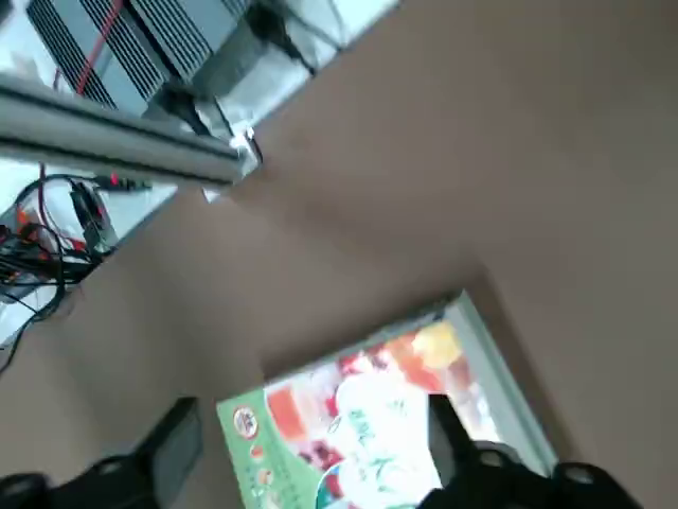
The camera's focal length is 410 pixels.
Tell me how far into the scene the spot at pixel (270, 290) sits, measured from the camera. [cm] 42.7 centimetres
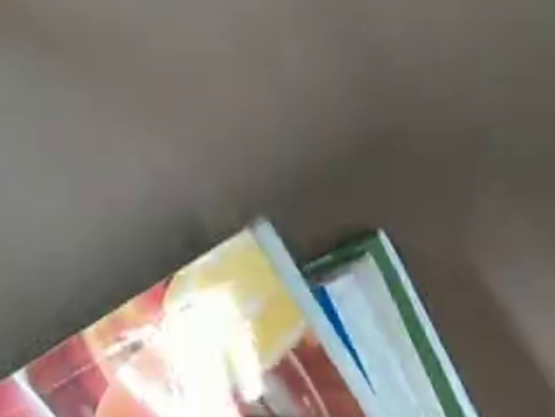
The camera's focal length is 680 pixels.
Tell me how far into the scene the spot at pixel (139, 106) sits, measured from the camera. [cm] 22.4 centimetres
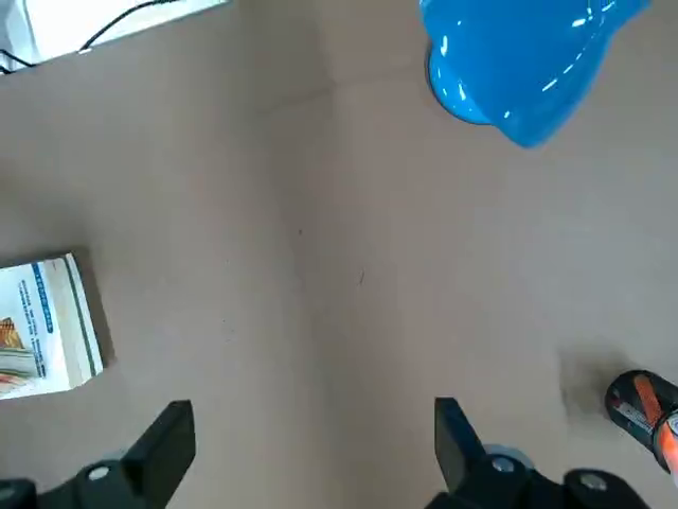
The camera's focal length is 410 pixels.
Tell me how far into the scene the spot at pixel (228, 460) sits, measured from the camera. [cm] 57.5 centimetres
